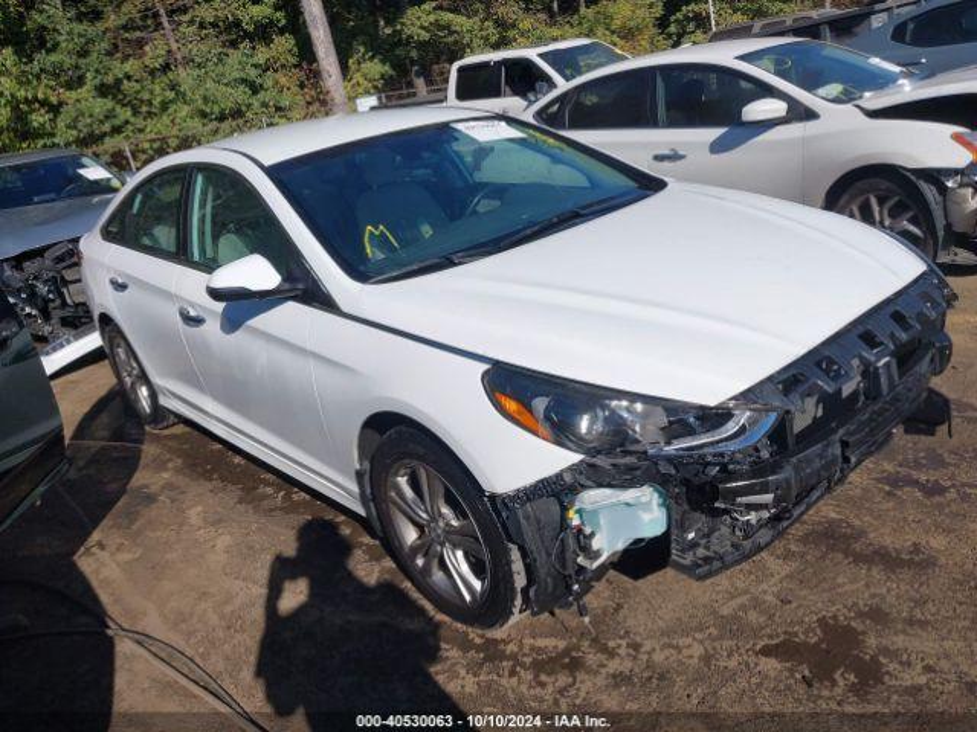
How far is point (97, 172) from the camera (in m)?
8.742
